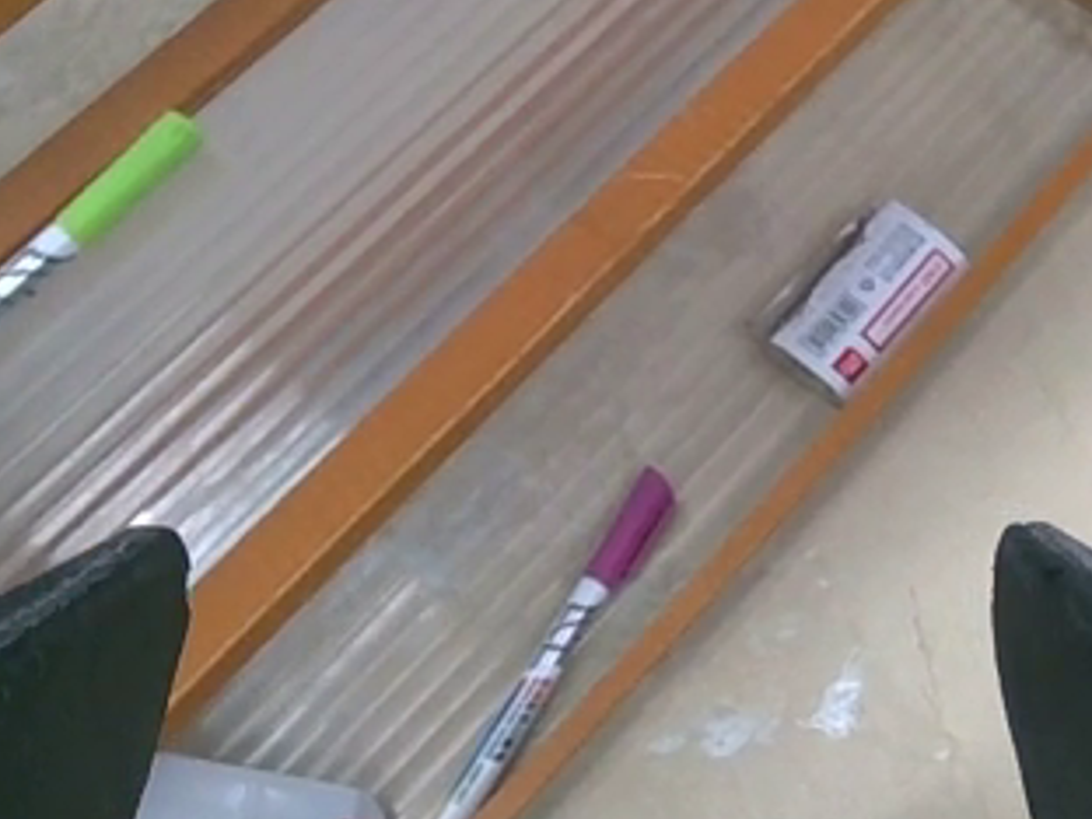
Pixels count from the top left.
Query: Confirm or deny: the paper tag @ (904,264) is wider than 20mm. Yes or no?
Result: Yes
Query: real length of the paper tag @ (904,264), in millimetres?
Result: 69mm
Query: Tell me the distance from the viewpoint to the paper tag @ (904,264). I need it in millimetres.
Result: 469mm
